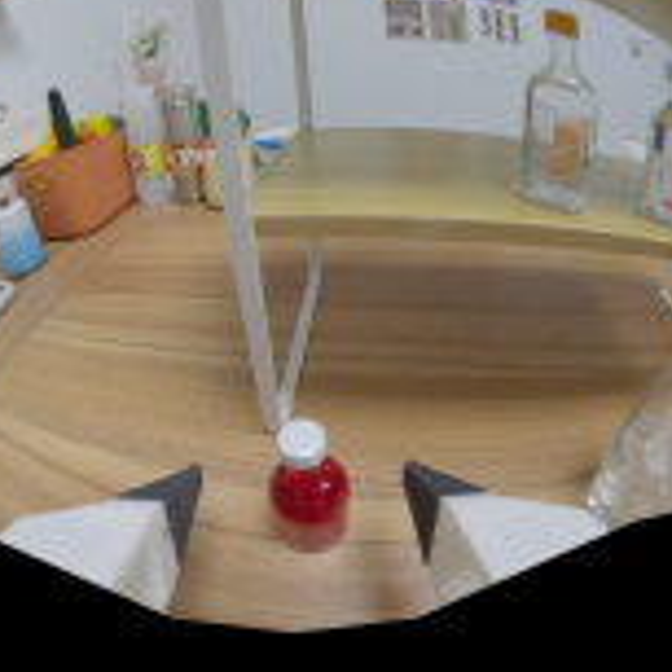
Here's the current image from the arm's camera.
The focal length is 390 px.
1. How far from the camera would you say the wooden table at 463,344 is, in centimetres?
32.2 centimetres
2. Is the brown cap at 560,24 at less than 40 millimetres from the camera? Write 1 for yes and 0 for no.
0
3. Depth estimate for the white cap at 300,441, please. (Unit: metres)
0.139 metres
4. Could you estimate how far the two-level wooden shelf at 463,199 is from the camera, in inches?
6.4 inches
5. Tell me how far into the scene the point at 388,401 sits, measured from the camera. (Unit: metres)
0.278 metres
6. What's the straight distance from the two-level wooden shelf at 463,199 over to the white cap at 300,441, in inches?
4.9 inches
